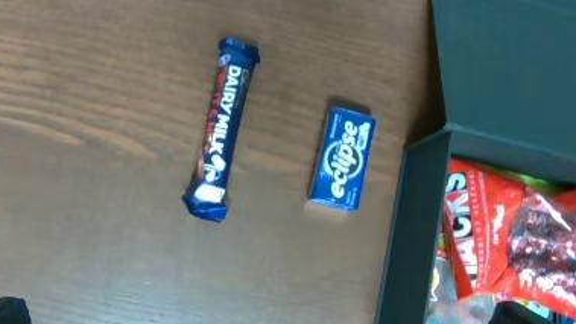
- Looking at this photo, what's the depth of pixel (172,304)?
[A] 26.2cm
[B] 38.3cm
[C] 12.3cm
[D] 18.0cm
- B
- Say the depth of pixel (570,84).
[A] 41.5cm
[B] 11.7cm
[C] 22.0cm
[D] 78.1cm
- A
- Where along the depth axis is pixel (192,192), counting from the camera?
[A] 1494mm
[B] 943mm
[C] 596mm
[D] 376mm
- D
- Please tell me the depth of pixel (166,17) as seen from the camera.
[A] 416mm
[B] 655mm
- A
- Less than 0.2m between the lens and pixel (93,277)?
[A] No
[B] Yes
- A
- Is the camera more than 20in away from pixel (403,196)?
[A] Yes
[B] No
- B
